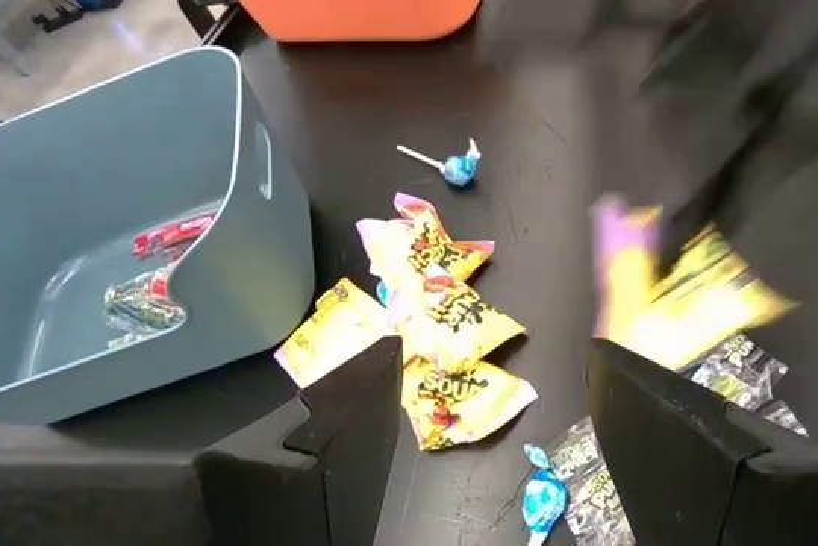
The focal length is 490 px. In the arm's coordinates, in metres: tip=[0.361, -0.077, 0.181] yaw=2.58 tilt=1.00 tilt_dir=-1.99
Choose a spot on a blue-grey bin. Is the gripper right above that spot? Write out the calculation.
Blue-grey bin: at (150, 150)
Going straight down, the gripper lands at: (544, 510)
Gap right in the image ≈ -0.262 m
Gap up in the image ≈ 0.247 m
Image right, in the arm's axes = (cos(yaw), sin(yaw)) = (cos(2.58), sin(2.58)) = (-0.846, 0.533)
Image up, in the arm's axes = (-sin(yaw), cos(yaw)) = (-0.533, -0.846)
Move = gap right · image right + gap up · image up = -0.262 · (-0.846, 0.533) + 0.247 · (-0.533, -0.846) = (0.090, -0.349) m
Goal = tip + move = (0.361, -0.077) + (0.090, -0.349) = (0.451, -0.426) m
Length of the move = √(0.090² + (-0.349)²) = 0.360 m
Lined up (within 0.02 m)? 0.360 ≥ 0.02, so no
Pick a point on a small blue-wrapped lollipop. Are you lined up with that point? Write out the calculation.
Small blue-wrapped lollipop: at (456, 169)
Going straight down, the gripper lands at: (544, 510)
Gap right in the image ≈ -0.037 m
Gap up in the image ≈ 0.225 m
Image right, in the arm's axes = (cos(yaw), sin(yaw)) = (cos(2.58), sin(2.58)) = (-0.846, 0.533)
Image up, in the arm's axes = (-sin(yaw), cos(yaw)) = (-0.533, -0.846)
Move = gap right · image right + gap up · image up = -0.037 · (-0.846, 0.533) + 0.225 · (-0.533, -0.846) = (-0.089, -0.210) m
Goal = tip + move = (0.361, -0.077) + (-0.089, -0.210) = (0.272, -0.287) m
Length of the move = √((-0.089)² + (-0.210)²) = 0.228 m
Lined up (within 0.02 m)? 0.228 ≥ 0.02, so no
